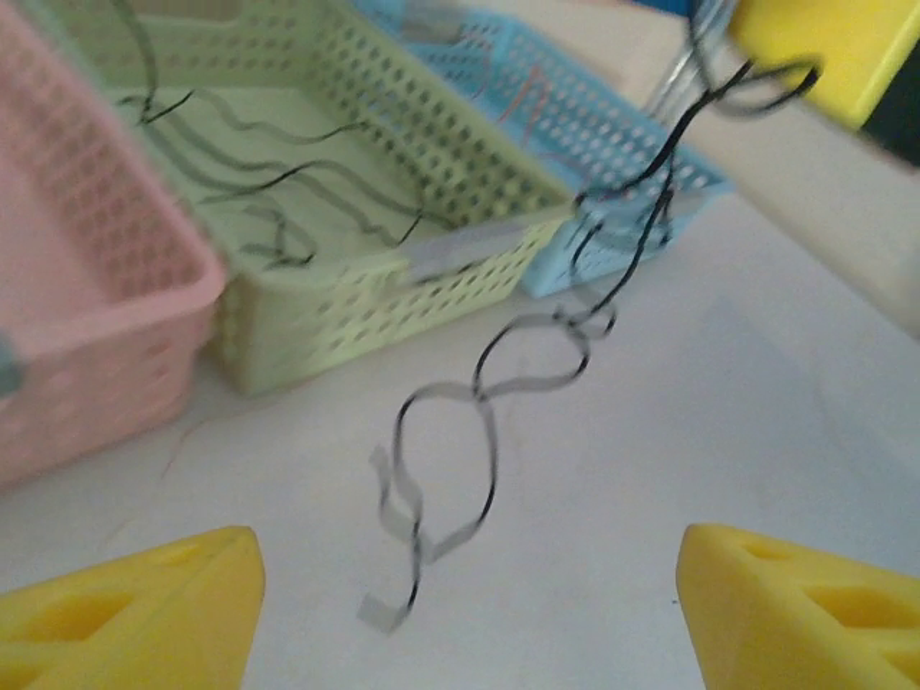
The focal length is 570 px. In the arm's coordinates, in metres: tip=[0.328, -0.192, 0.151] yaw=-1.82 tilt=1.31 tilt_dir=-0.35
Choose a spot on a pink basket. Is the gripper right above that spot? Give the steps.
Pink basket: at (112, 281)
Going straight down, the gripper lands: below the image
Gap right in the image: about -0.129 m
Gap up in the image: about 0.163 m
Image right, in the arm's axes = (cos(yaw), sin(yaw)) = (cos(-1.82), sin(-1.82)) = (-0.247, -0.969)
Image up, in the arm's axes = (-sin(yaw), cos(yaw)) = (0.969, -0.247)
Move = gap right * image right + gap up * image up = -0.129 * (-0.247, -0.969) + 0.163 * (0.969, -0.247) = (0.190, 0.085) m
Goal = tip + move = (0.328, -0.192) + (0.190, 0.085) = (0.518, -0.107) m
Distance to move = sqrt(0.190^2 + 0.085^2) = 0.208 m
Lined up (within 0.02 m)? 0.208 >= 0.02, so no
